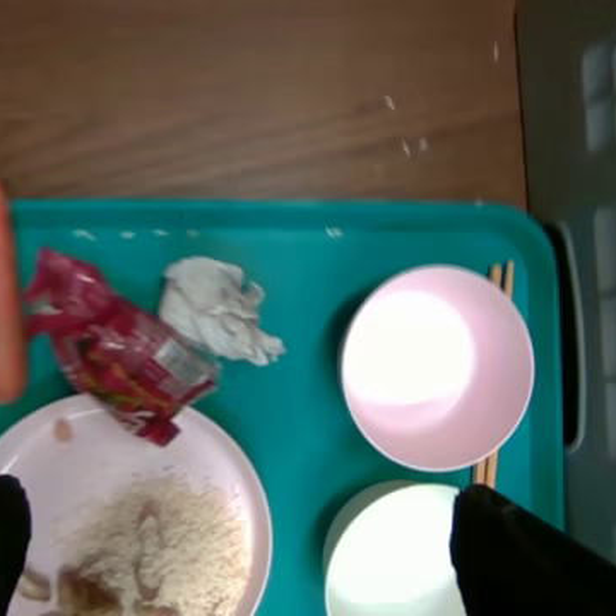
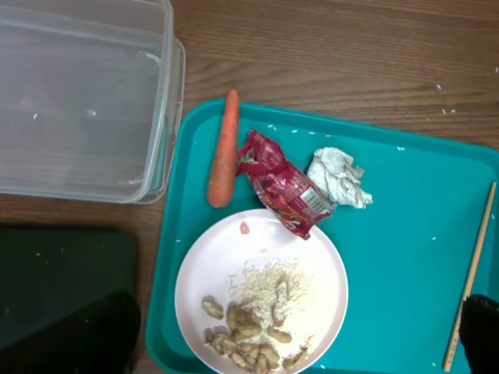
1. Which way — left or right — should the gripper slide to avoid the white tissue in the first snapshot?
right
